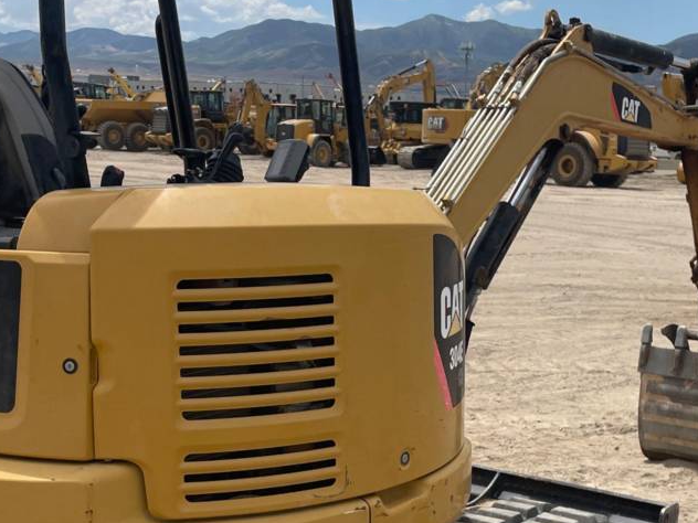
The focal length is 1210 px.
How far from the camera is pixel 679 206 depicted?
2563 cm

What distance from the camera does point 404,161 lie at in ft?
120

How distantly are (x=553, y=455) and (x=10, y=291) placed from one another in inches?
199

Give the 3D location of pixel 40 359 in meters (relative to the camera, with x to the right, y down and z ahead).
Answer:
(-0.88, 0.28, 3.44)

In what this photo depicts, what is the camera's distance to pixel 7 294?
347 centimetres

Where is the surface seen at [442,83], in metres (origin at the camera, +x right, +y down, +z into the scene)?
(3.12, -5.93, 40.90)

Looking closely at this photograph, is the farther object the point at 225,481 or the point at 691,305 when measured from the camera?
the point at 691,305

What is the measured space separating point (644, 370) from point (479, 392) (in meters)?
2.04

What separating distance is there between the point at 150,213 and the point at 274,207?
373 millimetres

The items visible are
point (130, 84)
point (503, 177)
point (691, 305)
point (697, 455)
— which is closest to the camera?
point (503, 177)

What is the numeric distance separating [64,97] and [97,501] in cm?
122

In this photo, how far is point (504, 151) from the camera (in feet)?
19.4

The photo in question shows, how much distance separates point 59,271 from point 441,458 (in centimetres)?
149

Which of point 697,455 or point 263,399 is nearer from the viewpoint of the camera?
point 263,399

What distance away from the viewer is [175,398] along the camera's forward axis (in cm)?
345

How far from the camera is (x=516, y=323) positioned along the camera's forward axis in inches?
488

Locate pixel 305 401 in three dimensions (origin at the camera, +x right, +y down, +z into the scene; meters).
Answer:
(-0.13, 0.42, 3.63)

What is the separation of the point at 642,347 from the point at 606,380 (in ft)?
8.08

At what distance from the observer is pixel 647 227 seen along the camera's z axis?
21.9m

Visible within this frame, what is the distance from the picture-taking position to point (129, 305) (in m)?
3.42

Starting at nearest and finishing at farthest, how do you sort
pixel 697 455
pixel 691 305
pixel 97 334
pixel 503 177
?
pixel 97 334 < pixel 503 177 < pixel 697 455 < pixel 691 305

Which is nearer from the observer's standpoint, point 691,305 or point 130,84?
point 691,305

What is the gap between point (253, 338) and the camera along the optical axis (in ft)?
11.5
